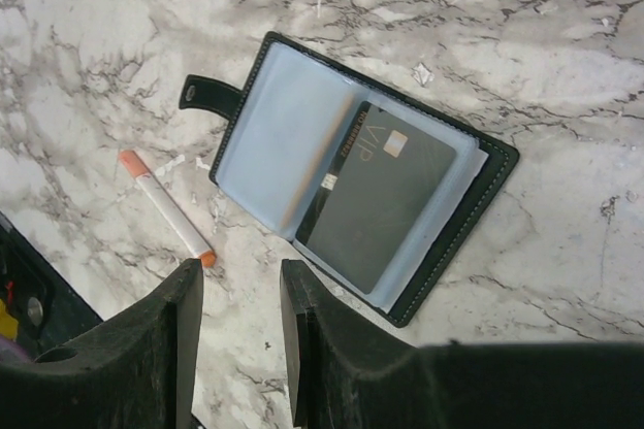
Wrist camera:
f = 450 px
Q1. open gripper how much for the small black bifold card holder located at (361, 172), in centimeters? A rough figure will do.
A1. Approx. 10 cm

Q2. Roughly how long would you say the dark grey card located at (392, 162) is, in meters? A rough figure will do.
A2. Approx. 0.08 m

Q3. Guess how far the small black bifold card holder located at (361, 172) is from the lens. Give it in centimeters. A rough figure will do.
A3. Approx. 23 cm

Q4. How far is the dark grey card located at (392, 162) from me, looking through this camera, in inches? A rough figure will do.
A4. Approx. 8 in

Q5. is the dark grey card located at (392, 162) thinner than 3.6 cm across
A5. No

